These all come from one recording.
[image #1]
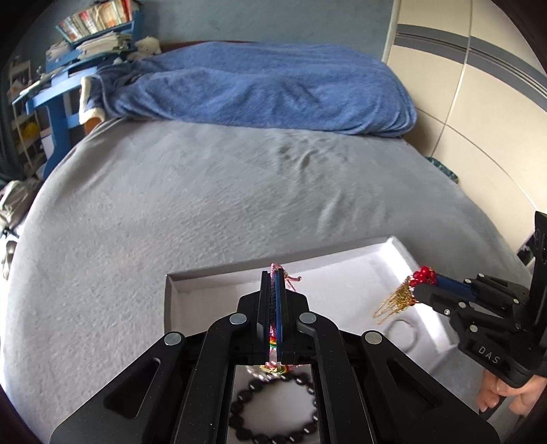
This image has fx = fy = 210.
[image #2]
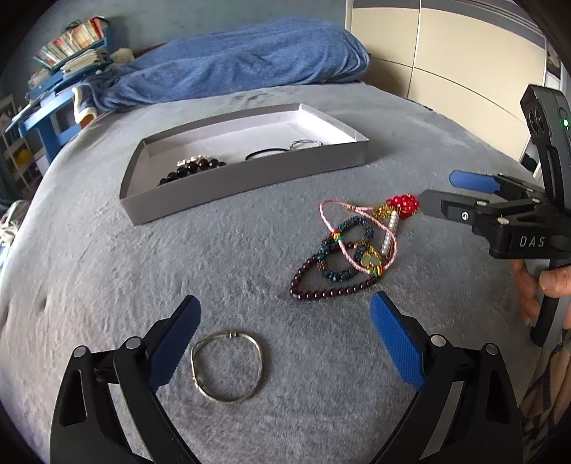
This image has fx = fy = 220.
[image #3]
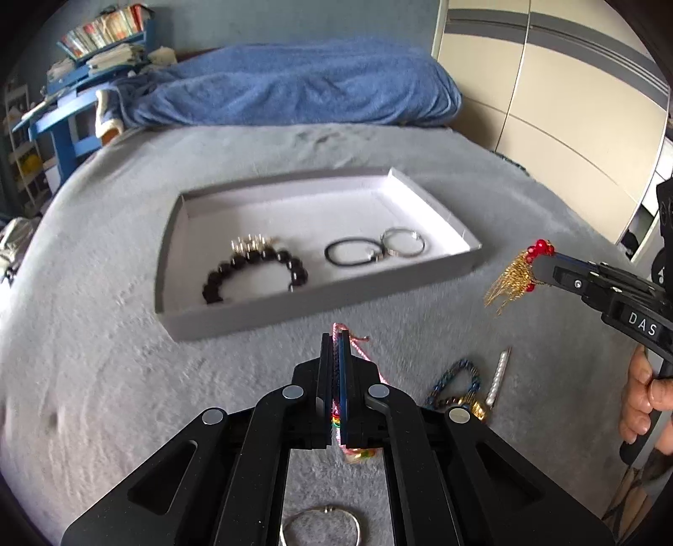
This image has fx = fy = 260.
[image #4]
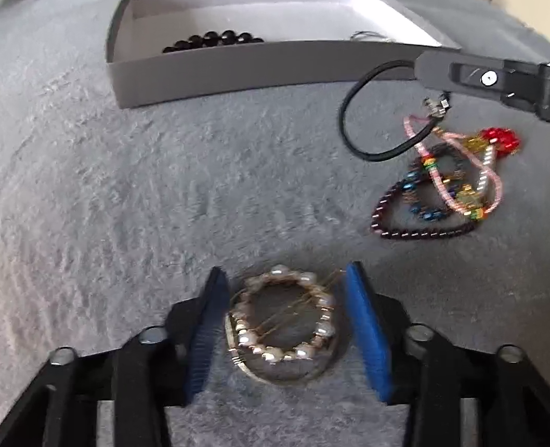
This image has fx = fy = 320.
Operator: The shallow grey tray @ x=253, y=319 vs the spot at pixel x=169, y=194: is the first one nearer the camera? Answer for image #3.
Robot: Yes.
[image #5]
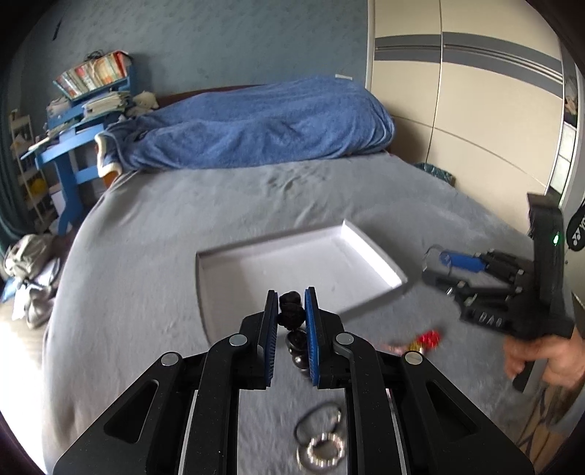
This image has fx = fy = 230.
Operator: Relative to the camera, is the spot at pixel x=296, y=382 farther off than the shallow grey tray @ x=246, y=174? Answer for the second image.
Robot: No.
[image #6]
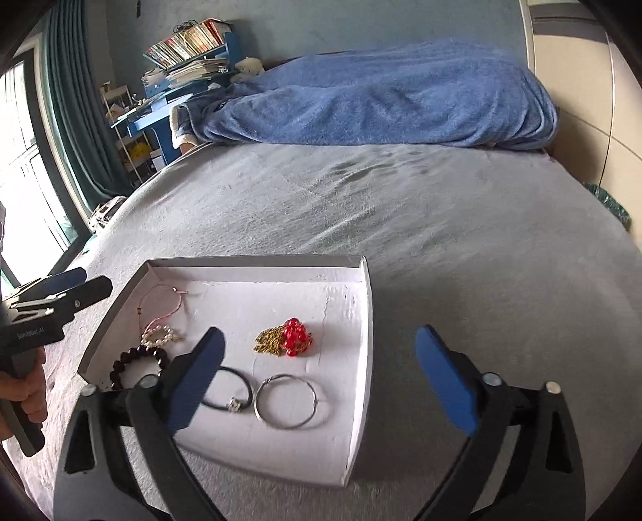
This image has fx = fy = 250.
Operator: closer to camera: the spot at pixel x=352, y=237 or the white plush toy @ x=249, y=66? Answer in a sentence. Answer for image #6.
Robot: The nearer one is the spot at pixel x=352, y=237.
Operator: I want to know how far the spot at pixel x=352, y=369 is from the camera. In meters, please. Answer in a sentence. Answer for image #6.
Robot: The depth is 0.180 m.
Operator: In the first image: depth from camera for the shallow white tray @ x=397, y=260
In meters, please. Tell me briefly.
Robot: About 0.259 m from the camera.
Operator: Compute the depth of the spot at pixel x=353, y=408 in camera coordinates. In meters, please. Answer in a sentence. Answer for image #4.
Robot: The depth is 0.105 m.
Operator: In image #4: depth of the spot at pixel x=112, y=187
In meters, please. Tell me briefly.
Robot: 0.152 m from the camera.
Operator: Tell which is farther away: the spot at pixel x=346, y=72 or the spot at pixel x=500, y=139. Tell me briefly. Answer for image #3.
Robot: The spot at pixel x=500, y=139.
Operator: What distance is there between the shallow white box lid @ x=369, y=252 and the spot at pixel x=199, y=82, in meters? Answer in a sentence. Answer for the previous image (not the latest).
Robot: My estimate is 1.619 m.
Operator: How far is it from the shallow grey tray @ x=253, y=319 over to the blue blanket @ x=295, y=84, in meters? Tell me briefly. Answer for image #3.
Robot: Close to 0.849 m.
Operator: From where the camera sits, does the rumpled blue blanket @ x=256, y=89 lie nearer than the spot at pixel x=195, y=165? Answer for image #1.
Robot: No.
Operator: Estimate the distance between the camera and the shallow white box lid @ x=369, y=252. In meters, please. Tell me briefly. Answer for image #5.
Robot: Estimated at 0.389 m.
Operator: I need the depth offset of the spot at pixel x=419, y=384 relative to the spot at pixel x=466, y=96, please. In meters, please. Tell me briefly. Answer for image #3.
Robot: -1.071 m, approximately.
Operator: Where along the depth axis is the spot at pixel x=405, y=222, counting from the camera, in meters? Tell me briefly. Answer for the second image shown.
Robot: Estimated at 0.196 m.
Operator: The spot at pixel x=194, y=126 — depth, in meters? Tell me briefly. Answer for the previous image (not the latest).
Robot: About 0.820 m from the camera.
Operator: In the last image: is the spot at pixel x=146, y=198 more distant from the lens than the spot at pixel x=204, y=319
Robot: Yes.
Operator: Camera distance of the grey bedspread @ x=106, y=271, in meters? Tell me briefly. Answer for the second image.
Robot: Roughly 0.152 m.
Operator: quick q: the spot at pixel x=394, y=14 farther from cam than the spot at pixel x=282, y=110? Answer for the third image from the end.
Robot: Yes.
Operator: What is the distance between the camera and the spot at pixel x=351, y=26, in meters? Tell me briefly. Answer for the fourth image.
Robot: 0.291 m or so.
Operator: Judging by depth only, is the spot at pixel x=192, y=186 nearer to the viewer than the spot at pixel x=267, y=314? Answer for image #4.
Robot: No.
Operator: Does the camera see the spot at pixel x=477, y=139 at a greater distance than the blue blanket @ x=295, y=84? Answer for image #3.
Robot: Yes.
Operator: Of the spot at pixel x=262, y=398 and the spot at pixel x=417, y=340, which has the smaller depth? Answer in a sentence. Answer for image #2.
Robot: It looks like the spot at pixel x=417, y=340 is nearer.
